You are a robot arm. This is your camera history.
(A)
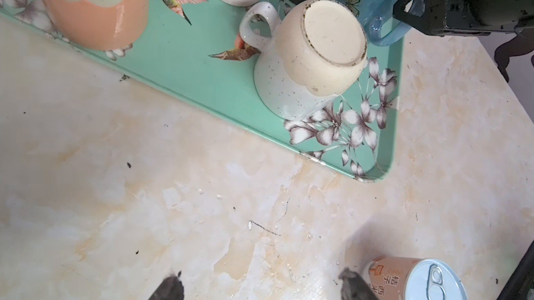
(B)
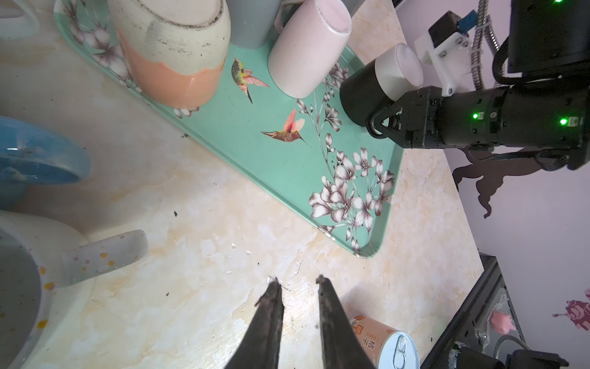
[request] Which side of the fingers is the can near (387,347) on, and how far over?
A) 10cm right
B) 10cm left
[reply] A
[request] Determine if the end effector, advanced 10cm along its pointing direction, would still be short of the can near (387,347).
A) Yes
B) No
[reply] B
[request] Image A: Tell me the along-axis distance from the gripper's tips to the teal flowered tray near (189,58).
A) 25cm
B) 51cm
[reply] A
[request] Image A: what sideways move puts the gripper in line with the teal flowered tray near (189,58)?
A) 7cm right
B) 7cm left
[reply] B
